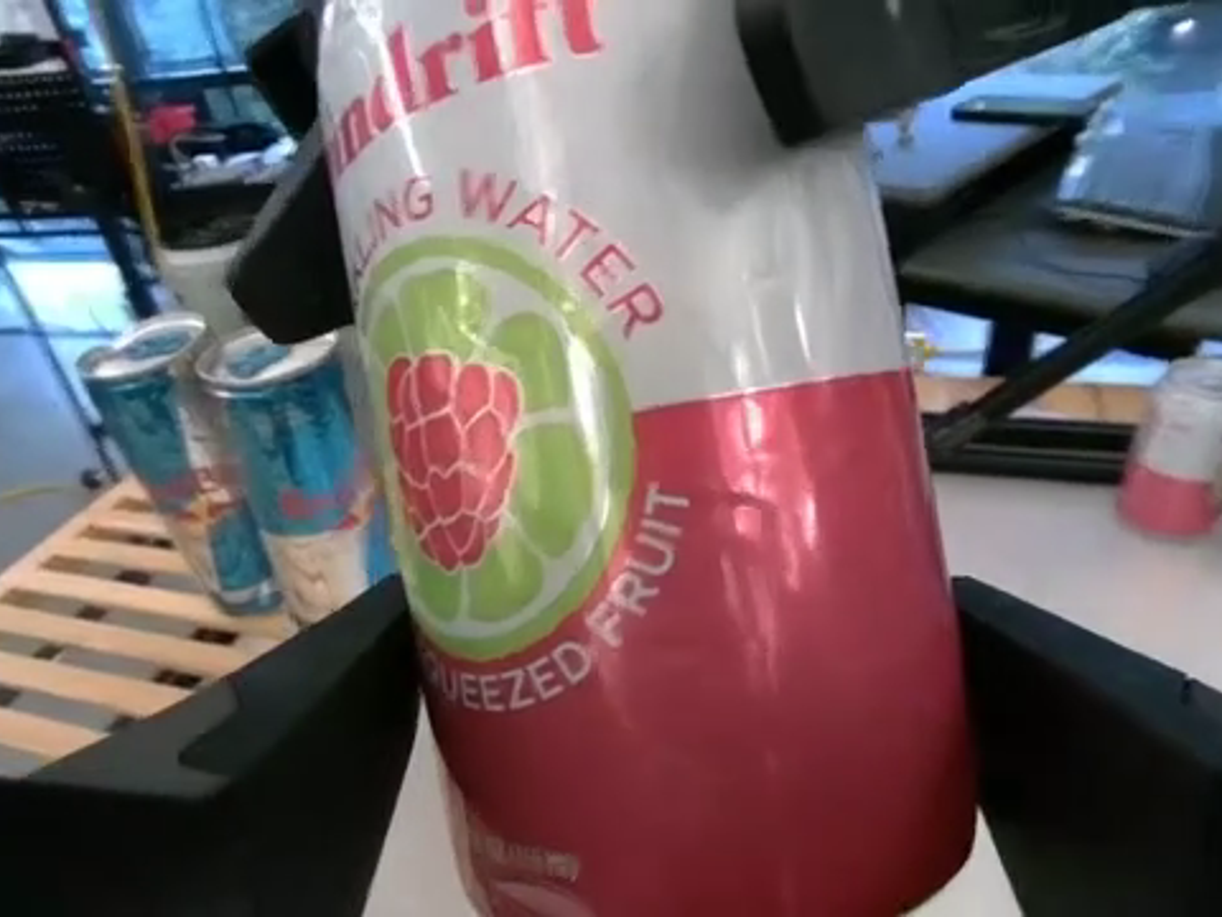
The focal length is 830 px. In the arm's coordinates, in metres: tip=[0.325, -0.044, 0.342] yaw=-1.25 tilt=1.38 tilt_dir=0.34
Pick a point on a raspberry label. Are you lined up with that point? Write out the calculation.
Raspberry label: pixel (454, 459)
Going straight down, the gripper lands at: (661, 610)
Offset right in the image ≈ -0.020 m
Offset up in the image ≈ -0.016 m (as if seen from straight overhead; perspective puts the point's pixel above the landing spot)
Image right, in the arm's axes = (cos(yaw), sin(yaw)) = (cos(-1.25), sin(-1.25)) = (0.315, -0.949)
Image up, in the arm's axes = (-sin(yaw), cos(yaw)) = (0.949, 0.315)
Move = offset right * image right + offset up * image up = -0.020 * (0.315, -0.949) + (-0.016) * (0.949, 0.315) = (-0.021, 0.014) m
New position = tip + move = (0.325, -0.044) + (-0.021, 0.014) = (0.304, -0.030) m
Length of the move = sqrt((-0.021)^2 + 0.014^2) = 0.025 m
Lined up (within 0.02 m)? 0.025 >= 0.02, so no
